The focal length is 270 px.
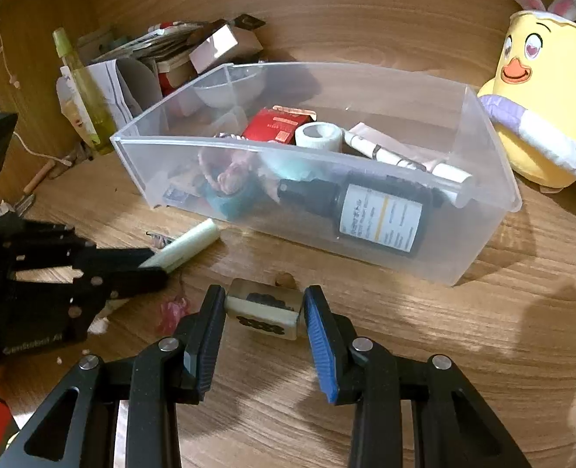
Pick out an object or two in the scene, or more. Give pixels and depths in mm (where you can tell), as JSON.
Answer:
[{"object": "dark bottle", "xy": [376, 217], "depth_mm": 130}, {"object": "bin", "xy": [485, 121]}]

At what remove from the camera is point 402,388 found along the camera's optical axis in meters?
0.066

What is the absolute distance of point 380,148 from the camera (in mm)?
167

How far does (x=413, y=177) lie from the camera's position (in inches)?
3.92

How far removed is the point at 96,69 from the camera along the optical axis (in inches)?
9.27

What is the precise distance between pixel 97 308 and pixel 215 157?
10.5 centimetres

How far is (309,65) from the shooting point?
0.218 metres

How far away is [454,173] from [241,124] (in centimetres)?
23.9

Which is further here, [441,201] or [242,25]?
[242,25]

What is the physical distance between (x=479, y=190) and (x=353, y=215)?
0.066m

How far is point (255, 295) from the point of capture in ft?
0.384

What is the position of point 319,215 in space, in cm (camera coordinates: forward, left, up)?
(14.7, -1.7, 1.0)

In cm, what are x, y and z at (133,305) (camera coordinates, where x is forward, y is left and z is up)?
(15.7, 10.4, -5.0)

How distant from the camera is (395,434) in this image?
0.046 metres

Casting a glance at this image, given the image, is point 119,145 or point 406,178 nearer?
point 406,178

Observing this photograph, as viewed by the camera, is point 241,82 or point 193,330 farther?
point 241,82

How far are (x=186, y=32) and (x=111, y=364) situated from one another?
1.189ft

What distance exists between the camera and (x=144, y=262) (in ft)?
0.523
